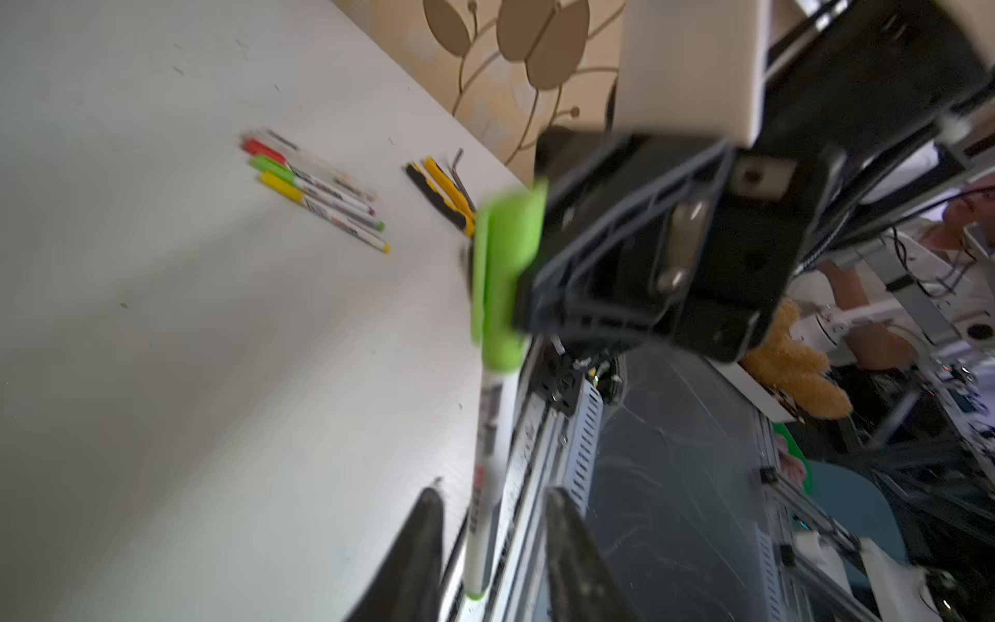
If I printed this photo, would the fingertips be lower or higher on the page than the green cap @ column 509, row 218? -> Lower
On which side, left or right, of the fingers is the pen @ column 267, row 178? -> left
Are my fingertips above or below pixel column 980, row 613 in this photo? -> Above
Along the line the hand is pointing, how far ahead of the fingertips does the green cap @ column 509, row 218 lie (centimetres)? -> 1.1
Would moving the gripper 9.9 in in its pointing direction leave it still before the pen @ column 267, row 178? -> Yes
